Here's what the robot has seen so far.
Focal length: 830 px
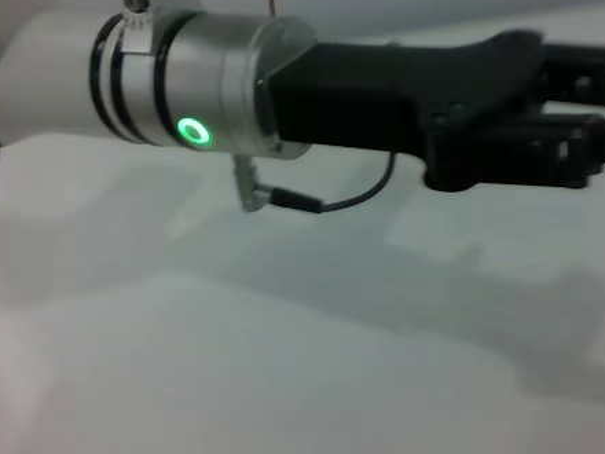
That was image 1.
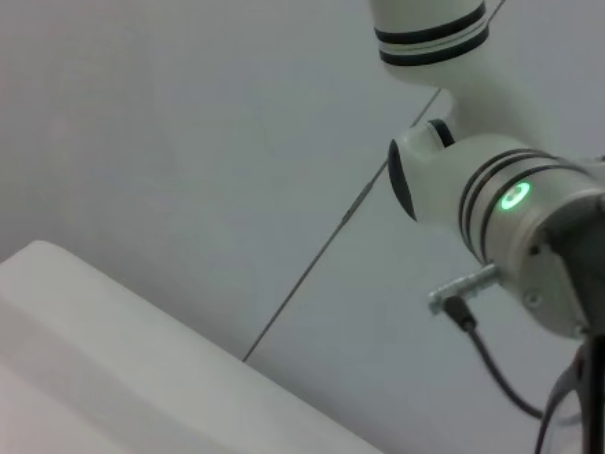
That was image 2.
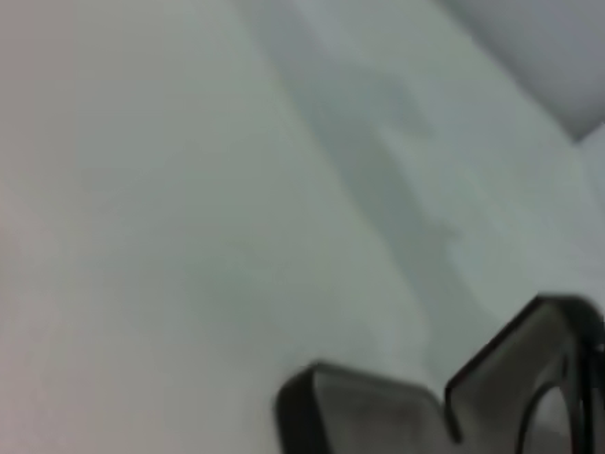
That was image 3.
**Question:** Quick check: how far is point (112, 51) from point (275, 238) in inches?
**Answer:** 3.3 inches

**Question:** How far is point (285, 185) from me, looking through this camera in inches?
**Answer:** 12.5 inches

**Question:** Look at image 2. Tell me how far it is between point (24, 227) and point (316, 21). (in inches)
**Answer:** 13.1 inches

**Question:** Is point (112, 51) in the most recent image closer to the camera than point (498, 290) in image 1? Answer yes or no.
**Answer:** yes

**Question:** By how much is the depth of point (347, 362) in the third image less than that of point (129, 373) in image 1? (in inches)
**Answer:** 6.9 inches

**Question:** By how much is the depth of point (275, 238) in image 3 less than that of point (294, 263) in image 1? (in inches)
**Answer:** 8.3 inches

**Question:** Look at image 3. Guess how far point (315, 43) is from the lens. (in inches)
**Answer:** 16.7 inches

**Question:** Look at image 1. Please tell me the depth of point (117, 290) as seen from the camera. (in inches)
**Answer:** 19.9 inches

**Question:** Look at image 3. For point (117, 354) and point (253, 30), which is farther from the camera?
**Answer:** point (253, 30)

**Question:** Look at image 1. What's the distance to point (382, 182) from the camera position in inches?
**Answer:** 21.7 inches

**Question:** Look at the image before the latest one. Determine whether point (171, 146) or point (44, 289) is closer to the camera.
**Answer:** point (44, 289)

